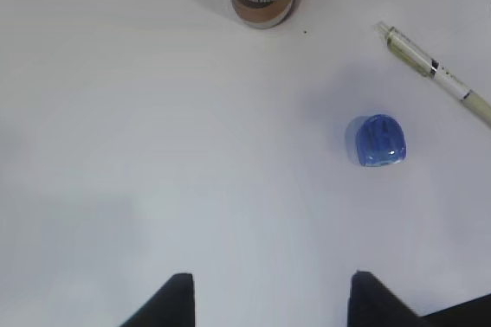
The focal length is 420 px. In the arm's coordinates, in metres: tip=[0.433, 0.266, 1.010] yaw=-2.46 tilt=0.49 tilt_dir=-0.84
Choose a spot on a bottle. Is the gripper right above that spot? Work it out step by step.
Bottle: pixel (260, 12)
Going straight down, the gripper lands at: (276, 262)
Gap right in the image: about -0.013 m
Gap up in the image: about 0.200 m
Image right, in the arm's axes = (cos(yaw), sin(yaw)) = (cos(-2.46), sin(-2.46)) = (-0.777, -0.630)
Image up, in the arm's axes = (-sin(yaw), cos(yaw)) = (0.630, -0.777)
Move = gap right * image right + gap up * image up = -0.013 * (-0.777, -0.630) + 0.200 * (0.630, -0.777) = (0.136, -0.147) m
Target = tip + move = (0.433, 0.266) + (0.136, -0.147) = (0.569, 0.119) m
Distance to move = sqrt(0.136^2 + (-0.147)^2) = 0.200 m
Lined up (within 0.02 m)? 0.200 >= 0.02, so no
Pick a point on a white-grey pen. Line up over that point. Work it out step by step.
White-grey pen: pixel (398, 44)
Going straight down, the gripper lands at: (276, 262)
Gap right in the image: about 0.102 m
Gap up in the image: about 0.183 m
Image right, in the arm's axes = (cos(yaw), sin(yaw)) = (cos(-2.46), sin(-2.46)) = (-0.777, -0.630)
Image up, in the arm's axes = (-sin(yaw), cos(yaw)) = (0.630, -0.777)
Move = gap right * image right + gap up * image up = 0.102 * (-0.777, -0.630) + 0.183 * (0.630, -0.777) = (0.036, -0.206) m
Target = tip + move = (0.433, 0.266) + (0.036, -0.206) = (0.469, 0.060) m
Distance to move = sqrt(0.036^2 + (-0.206)^2) = 0.209 m
Lined up before the move (within 0.02 m)? 0.209 >= 0.02, so no
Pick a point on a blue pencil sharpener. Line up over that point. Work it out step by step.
Blue pencil sharpener: pixel (379, 139)
Going straight down, the gripper lands at: (276, 262)
Gap right in the image: about 0.083 m
Gap up in the image: about 0.099 m
Image right, in the arm's axes = (cos(yaw), sin(yaw)) = (cos(-2.46), sin(-2.46)) = (-0.777, -0.630)
Image up, in the arm's axes = (-sin(yaw), cos(yaw)) = (0.630, -0.777)
Move = gap right * image right + gap up * image up = 0.083 * (-0.777, -0.630) + 0.099 * (0.630, -0.777) = (-0.002, -0.129) m
Target = tip + move = (0.433, 0.266) + (-0.002, -0.129) = (0.431, 0.137) m
Distance to move = sqrt((-0.002)^2 + (-0.129)^2) = 0.129 m
Lined up before the move (within 0.02 m)? 0.129 >= 0.02, so no
